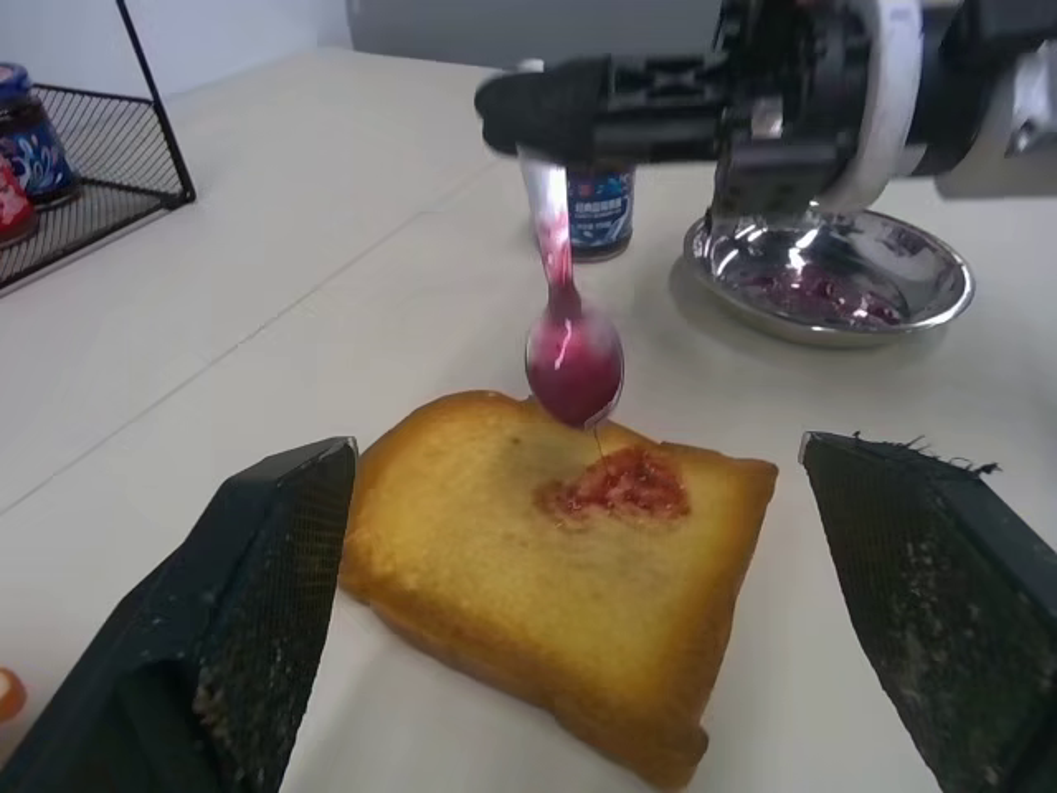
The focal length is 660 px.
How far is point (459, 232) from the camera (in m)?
0.417
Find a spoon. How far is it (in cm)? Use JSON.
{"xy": [573, 354], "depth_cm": 20.6}
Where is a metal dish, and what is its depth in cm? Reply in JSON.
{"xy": [864, 280], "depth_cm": 34.0}
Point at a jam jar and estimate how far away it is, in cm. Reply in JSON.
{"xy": [30, 144], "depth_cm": 43.7}
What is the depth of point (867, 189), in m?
0.178
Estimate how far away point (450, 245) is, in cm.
40.5
